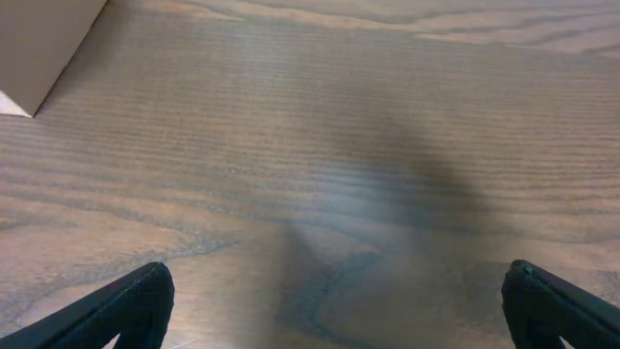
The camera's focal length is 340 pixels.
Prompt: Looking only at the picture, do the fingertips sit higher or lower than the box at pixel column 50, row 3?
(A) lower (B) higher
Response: (A) lower

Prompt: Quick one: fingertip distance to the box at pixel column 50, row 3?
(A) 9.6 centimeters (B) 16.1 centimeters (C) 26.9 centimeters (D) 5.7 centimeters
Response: (C) 26.9 centimeters

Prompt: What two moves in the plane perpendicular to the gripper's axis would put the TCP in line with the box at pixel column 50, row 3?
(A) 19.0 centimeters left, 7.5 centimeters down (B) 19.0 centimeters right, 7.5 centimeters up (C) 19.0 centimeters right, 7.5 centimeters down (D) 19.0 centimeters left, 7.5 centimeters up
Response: (D) 19.0 centimeters left, 7.5 centimeters up

